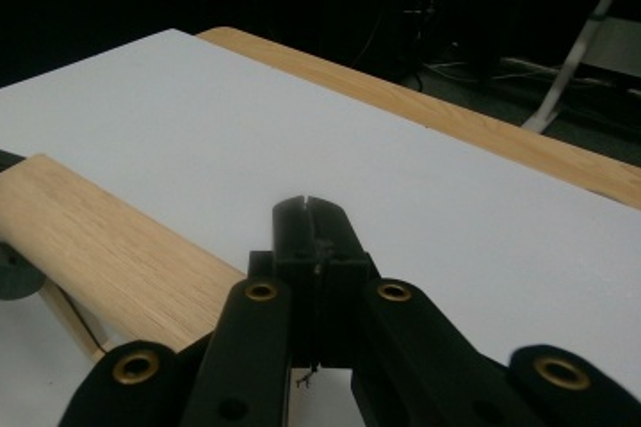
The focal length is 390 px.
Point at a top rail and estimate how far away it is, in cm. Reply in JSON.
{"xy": [104, 255], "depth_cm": 10.4}
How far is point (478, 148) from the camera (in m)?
0.346
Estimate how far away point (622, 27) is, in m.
1.313
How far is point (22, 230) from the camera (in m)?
0.125
